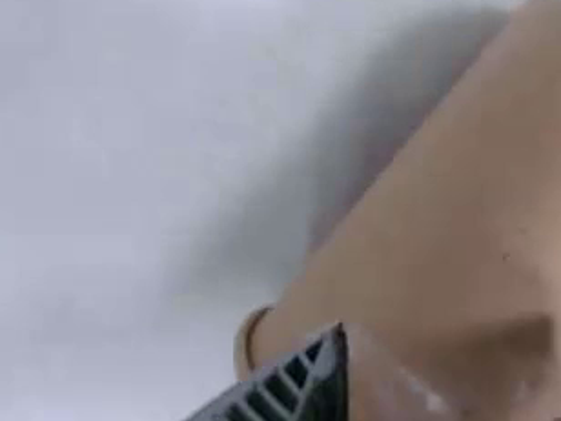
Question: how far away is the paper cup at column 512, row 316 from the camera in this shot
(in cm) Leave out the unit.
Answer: 12.8

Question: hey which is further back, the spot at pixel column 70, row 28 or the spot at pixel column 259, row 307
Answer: spot at pixel column 259, row 307

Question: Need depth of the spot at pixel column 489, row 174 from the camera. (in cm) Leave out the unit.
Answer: 13.2

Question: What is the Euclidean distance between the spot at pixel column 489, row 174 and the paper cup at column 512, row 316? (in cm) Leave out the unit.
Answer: 2.3

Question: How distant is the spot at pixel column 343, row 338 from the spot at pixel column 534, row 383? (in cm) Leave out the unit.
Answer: 3.2

